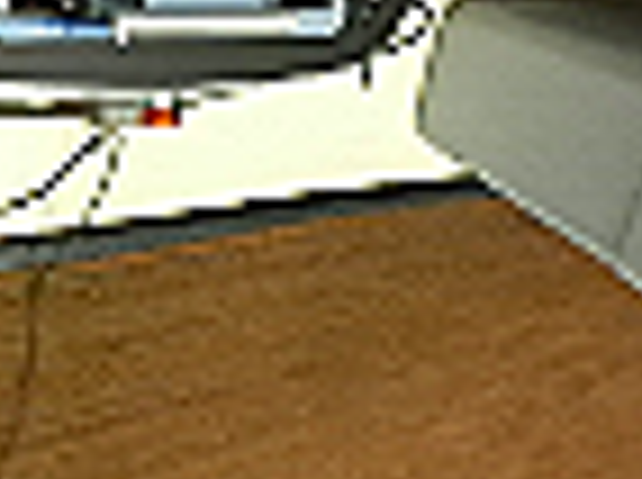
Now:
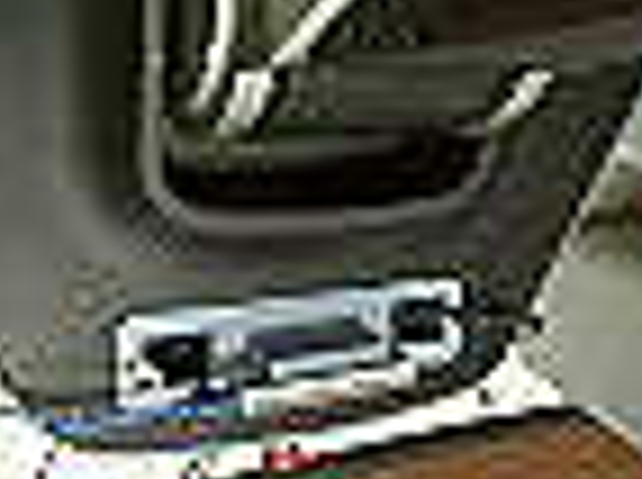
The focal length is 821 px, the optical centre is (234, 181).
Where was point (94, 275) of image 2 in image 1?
out of view
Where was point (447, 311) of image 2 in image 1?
out of view
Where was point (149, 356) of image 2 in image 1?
out of view
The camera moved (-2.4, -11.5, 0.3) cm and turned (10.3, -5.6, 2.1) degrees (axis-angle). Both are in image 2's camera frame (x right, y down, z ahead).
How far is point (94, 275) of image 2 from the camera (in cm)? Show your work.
In image 1: out of view, so can't triangulate
Depth ≈ 40.9 cm
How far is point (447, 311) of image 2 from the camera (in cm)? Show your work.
In image 1: out of view, so can't triangulate
Depth ≈ 51.1 cm
